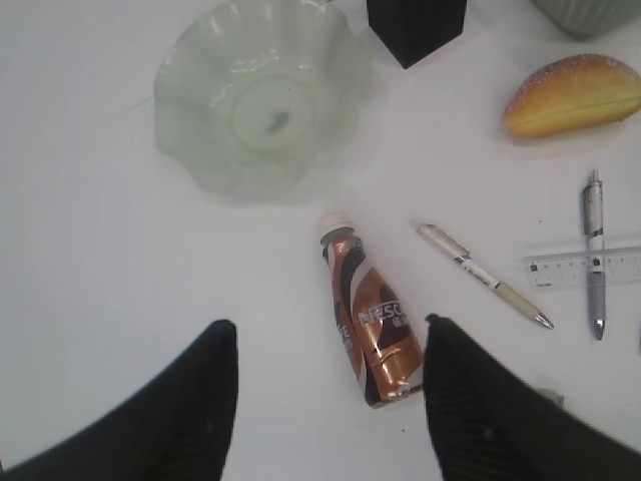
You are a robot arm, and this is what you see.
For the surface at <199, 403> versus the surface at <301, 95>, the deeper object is the surface at <301, 95>.
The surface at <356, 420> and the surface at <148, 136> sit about 36.1 cm from each other.
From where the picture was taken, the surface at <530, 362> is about 41.4 cm away.
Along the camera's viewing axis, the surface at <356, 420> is 42.4 cm out.
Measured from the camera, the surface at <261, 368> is 44.9 cm away.
